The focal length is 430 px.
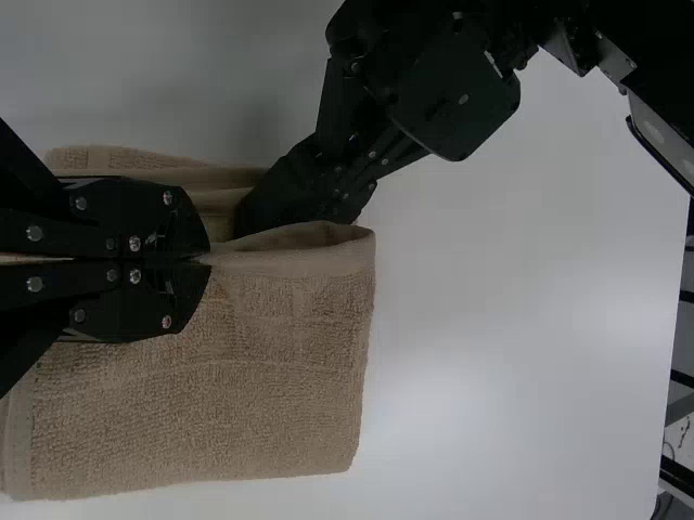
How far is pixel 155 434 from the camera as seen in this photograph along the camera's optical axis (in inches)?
9.07

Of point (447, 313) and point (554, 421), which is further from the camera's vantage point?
point (554, 421)

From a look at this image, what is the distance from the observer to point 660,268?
0.466 metres

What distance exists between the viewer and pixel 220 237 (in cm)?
24.8

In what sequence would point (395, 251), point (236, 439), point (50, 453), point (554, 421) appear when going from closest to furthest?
1. point (50, 453)
2. point (236, 439)
3. point (395, 251)
4. point (554, 421)

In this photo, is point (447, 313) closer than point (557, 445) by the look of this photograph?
Yes

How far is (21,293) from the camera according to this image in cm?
10.5

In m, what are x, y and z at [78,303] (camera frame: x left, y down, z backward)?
(0.081, 0.014, -0.125)

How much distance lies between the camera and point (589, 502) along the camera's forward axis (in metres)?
0.488

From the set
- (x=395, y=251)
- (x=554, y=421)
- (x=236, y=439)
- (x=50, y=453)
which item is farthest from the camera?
(x=554, y=421)

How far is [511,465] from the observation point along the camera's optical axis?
42.1 centimetres

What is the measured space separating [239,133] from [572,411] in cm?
42.5

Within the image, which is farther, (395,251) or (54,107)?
(395,251)

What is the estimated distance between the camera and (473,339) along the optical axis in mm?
372

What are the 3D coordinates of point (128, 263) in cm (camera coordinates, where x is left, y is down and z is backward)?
(7.2, 0.2, -13.7)

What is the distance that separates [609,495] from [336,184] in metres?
0.535

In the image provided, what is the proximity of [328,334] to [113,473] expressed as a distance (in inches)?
5.34

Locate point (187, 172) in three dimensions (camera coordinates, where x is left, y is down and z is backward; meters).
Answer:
(0.092, -0.048, -0.239)

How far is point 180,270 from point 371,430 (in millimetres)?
238

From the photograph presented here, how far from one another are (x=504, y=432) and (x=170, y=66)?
0.410 meters

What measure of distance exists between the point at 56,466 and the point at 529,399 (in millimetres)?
382

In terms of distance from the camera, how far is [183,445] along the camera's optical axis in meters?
0.238

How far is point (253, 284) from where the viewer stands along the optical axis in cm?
23.2
